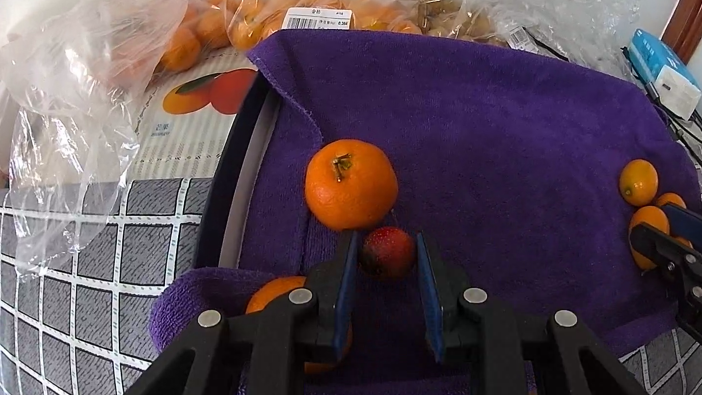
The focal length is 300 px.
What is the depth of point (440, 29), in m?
0.234
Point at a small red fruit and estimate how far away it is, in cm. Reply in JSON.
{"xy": [388, 252], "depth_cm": 11.3}
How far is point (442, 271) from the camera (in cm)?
8.9
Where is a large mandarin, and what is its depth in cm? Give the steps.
Location: (350, 184)
Opposite edges: (304, 188), (397, 179)
Span in pixels = sqrt((397 - 304)^2 + (188 - 179)^2) = 93 px
Real span: about 4.0 cm
Depth = focal length * real span / span in pixels = 300 * 4.0 / 93 = 12.9 cm
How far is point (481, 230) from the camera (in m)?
0.148
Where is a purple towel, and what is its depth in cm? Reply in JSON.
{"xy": [490, 125], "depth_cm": 19.6}
